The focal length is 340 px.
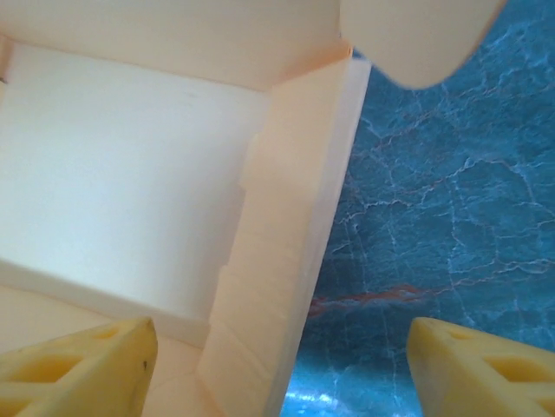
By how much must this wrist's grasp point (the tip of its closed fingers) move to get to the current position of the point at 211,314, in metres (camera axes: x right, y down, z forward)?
(-0.027, 0.006, 0.034)

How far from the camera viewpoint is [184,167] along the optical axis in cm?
13.1

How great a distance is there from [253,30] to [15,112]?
4.71 inches

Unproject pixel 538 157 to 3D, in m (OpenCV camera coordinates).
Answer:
(0.087, -0.016, 0.113)

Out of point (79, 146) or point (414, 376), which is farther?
point (79, 146)

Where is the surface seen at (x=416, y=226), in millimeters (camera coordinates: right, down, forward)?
(47, 7, 118)

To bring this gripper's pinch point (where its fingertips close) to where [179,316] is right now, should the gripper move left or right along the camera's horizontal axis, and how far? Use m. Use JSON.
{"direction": "left", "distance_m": 0.039}

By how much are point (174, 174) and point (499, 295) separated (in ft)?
0.405

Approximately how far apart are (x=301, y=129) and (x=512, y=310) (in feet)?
0.303

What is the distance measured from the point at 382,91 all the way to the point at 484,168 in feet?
0.144

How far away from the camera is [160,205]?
132 millimetres

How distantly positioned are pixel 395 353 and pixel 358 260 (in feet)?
0.112

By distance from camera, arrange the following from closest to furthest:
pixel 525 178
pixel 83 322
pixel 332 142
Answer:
pixel 332 142 → pixel 525 178 → pixel 83 322

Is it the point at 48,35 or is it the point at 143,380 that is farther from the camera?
the point at 48,35

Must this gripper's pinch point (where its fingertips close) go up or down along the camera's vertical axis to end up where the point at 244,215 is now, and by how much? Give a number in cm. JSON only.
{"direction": "up", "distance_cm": 3.2}

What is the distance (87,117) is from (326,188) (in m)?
0.112

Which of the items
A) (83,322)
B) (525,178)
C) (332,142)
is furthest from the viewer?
(83,322)

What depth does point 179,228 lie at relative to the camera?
0.428ft

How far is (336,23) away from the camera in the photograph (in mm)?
78

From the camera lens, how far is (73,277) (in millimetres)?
136

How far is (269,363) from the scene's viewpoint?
0.273 ft

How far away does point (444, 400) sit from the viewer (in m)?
0.074

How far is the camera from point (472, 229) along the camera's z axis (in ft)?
0.376

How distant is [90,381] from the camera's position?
0.208 feet

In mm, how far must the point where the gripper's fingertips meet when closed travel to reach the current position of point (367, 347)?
41

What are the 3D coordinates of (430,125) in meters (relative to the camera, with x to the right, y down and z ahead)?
(0.053, -0.028, 0.118)

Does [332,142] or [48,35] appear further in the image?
[48,35]
